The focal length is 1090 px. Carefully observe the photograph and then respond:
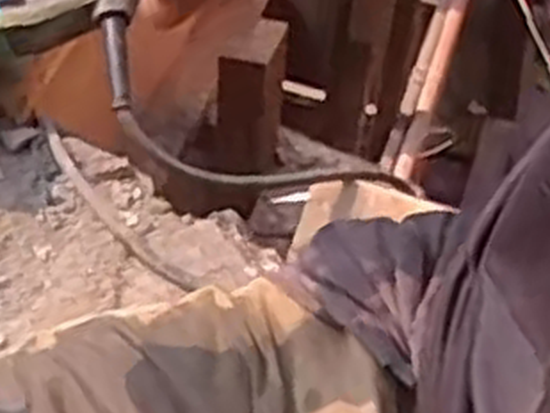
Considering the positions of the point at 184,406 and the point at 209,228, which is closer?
the point at 184,406

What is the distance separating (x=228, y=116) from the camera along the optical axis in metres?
1.17

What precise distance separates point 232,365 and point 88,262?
0.22 metres

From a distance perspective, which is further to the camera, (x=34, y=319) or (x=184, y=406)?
(x=34, y=319)

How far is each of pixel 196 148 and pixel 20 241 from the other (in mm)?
521

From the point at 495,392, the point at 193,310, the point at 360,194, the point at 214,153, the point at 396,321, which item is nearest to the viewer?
the point at 495,392

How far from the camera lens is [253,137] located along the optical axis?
3.914 feet

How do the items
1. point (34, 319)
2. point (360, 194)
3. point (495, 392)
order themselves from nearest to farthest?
point (495, 392)
point (34, 319)
point (360, 194)

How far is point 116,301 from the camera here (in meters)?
0.64

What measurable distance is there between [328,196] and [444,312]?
1.043ft

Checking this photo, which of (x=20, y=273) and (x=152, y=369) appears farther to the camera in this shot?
(x=20, y=273)

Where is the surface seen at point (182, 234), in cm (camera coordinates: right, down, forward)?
(-5.8, 1.7, 67.3)

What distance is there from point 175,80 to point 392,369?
754 mm

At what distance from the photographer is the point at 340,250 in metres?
0.49

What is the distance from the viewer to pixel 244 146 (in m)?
1.19

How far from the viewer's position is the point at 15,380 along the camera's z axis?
0.46m

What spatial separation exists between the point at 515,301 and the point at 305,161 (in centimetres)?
84.4

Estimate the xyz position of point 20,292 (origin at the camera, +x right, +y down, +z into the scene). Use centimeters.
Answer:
(-15.2, 5.2, 64.1)

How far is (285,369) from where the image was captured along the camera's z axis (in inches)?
18.05

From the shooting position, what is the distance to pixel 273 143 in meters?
1.20

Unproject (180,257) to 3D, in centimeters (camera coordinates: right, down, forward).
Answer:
(-5.7, 3.1, 65.7)

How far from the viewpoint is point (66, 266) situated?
652mm

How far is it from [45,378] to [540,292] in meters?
0.21
